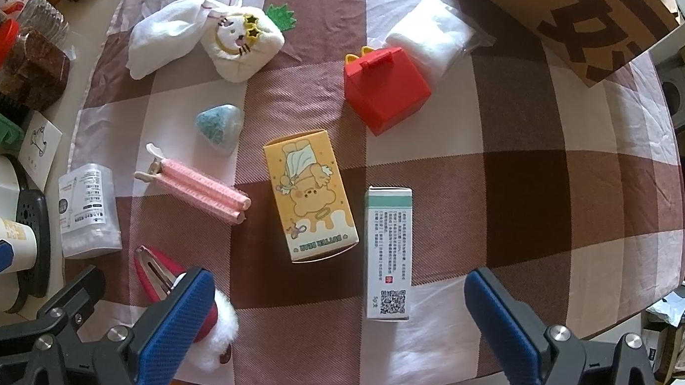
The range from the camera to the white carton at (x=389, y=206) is 19.7 centimetres.
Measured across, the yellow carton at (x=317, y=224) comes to 4.3 centimetres.
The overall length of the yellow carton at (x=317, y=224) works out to 8.0 centimetres.
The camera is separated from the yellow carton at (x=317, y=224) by 18.5 centimetres.
